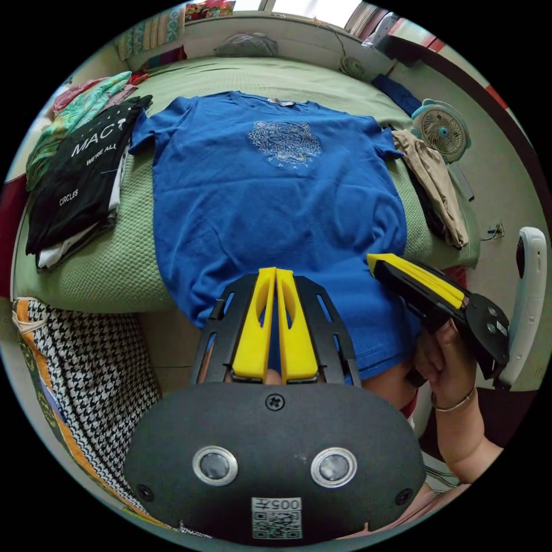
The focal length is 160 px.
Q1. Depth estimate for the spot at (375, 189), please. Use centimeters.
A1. 26.6 cm

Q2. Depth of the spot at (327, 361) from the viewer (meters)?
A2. 0.066 m

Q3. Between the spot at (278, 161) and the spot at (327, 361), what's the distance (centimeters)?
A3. 29.9 cm

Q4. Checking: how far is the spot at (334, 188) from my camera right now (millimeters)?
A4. 249 mm

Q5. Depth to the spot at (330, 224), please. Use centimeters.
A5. 24.2 cm

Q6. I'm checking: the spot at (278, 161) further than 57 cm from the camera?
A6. no

